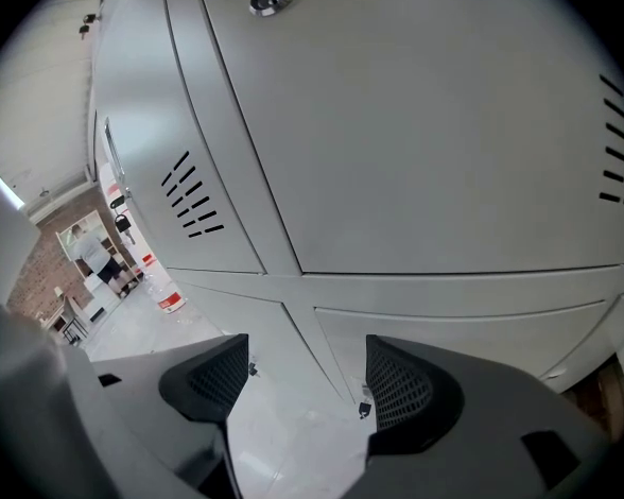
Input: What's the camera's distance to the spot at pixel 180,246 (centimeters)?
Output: About 15.2 cm
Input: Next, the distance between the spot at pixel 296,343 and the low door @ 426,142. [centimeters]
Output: About 19.2 cm
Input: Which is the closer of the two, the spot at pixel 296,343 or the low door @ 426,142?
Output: The low door @ 426,142
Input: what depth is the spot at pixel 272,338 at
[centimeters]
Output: About 18.3 cm
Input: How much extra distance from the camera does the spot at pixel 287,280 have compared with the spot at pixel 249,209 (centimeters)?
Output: About 2.0 cm
